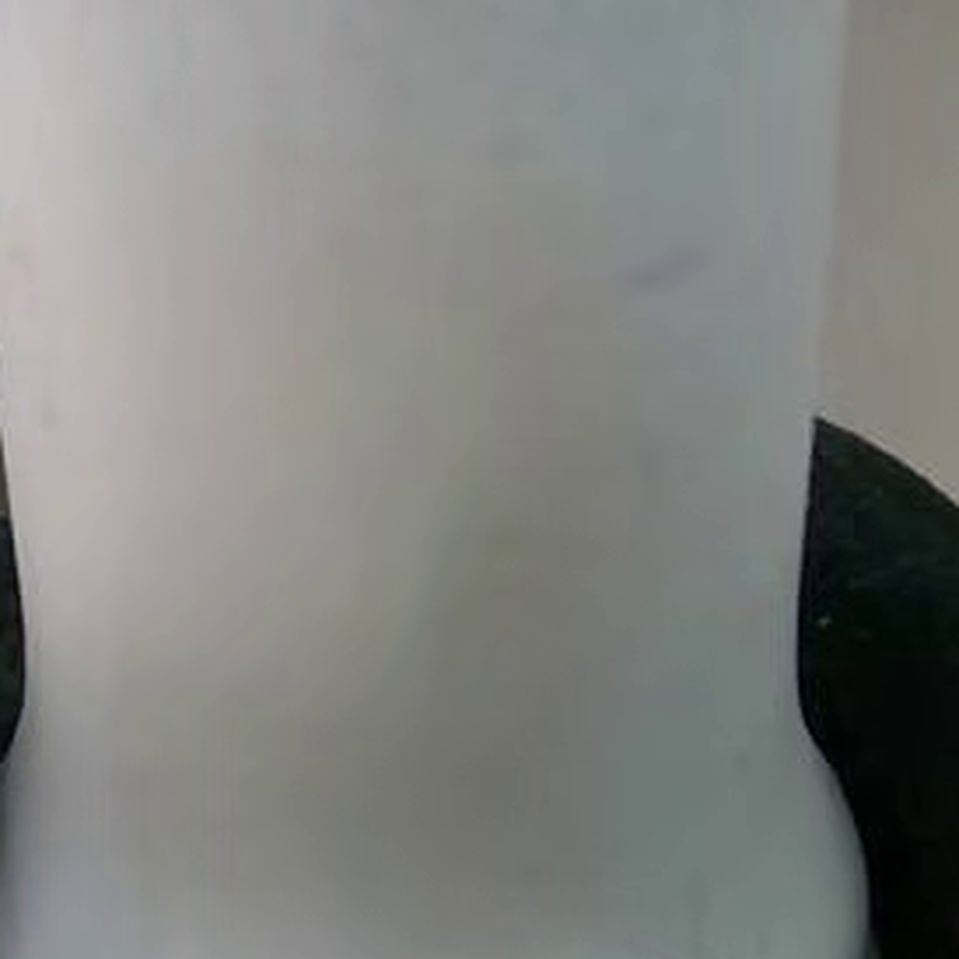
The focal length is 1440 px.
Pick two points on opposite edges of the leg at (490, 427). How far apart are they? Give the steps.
Real span ~ 3.6 cm
Opposite edges: (1, 427), (813, 427)
Span in the image = 813 - 1 = 812 px
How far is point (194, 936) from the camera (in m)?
0.06
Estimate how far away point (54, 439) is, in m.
0.06
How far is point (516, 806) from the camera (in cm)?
6.0
